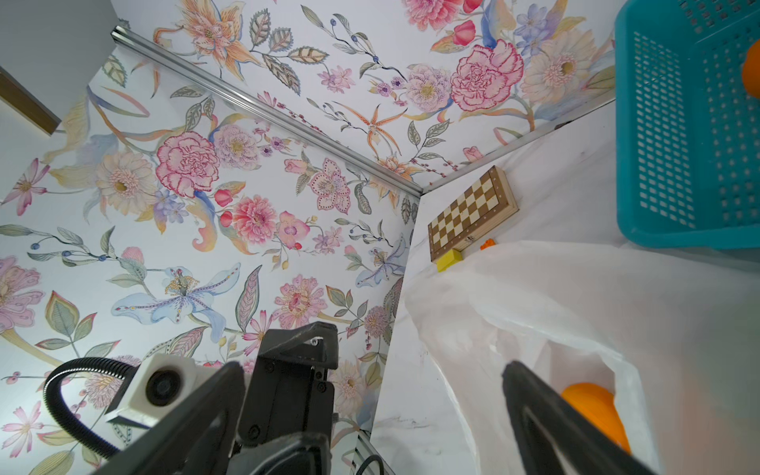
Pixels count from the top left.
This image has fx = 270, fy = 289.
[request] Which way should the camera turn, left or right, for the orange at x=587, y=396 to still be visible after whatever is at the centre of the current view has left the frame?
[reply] right
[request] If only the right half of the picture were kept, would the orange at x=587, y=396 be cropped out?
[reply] no
